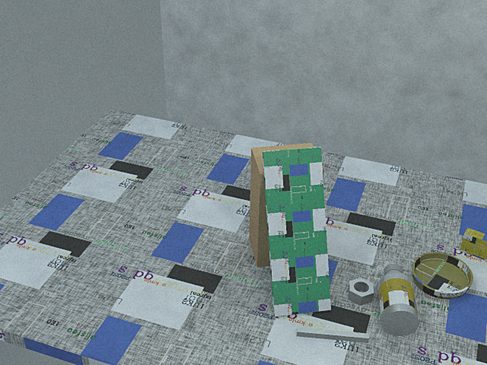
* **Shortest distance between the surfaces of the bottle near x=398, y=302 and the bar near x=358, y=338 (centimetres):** 2.3 centimetres
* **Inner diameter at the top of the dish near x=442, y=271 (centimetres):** 9.3 centimetres
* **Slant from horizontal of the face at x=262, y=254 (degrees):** 90 degrees
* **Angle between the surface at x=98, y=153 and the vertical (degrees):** 90 degrees
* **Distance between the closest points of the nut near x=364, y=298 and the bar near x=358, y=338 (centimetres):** 6.7 centimetres
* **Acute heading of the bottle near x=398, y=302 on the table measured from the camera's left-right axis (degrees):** 85 degrees
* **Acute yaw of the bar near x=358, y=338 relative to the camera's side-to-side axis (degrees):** 6 degrees
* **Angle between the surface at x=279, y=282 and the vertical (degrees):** 30 degrees
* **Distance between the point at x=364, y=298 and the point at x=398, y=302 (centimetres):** 7.3 centimetres
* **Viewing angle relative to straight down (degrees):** 55 degrees
